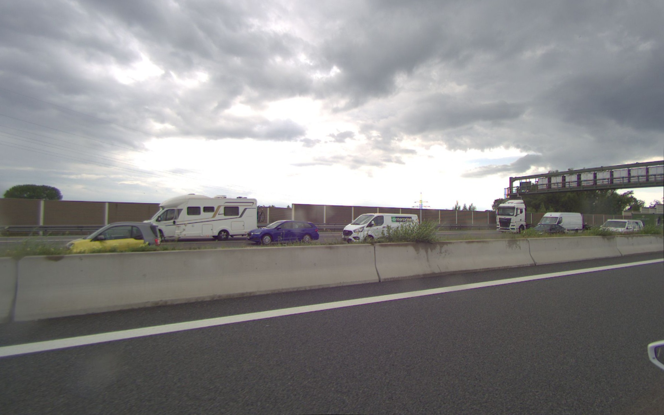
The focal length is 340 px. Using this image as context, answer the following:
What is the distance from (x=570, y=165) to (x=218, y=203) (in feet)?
155

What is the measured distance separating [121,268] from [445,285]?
5.80m

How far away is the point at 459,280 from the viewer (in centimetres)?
737

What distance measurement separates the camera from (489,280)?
7488 millimetres

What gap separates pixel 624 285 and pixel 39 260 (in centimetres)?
1070

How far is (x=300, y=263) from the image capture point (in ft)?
22.0

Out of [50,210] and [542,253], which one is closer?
[542,253]

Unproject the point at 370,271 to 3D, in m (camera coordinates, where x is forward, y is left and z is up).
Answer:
(7.42, -0.78, -1.28)

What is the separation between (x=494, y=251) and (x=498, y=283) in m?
2.69

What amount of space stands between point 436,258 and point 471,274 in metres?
0.87

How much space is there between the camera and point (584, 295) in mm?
6357

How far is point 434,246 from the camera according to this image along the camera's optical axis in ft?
28.2

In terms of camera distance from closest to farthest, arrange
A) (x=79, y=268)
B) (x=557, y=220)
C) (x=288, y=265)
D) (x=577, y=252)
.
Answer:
(x=79, y=268) < (x=288, y=265) < (x=577, y=252) < (x=557, y=220)

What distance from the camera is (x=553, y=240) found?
11.5 m

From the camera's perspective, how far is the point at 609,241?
13619mm

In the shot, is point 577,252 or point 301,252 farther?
point 577,252

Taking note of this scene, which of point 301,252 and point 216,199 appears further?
point 216,199

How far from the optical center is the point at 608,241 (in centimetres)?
1359

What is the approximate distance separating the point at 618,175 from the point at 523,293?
4835cm

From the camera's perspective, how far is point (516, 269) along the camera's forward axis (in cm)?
904

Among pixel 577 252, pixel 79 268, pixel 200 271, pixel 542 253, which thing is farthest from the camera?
pixel 577 252

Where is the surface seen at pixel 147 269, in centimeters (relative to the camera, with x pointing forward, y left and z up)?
(535, 293, -91)

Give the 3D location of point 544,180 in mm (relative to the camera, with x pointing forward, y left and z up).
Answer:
(50206, -30909, 4212)
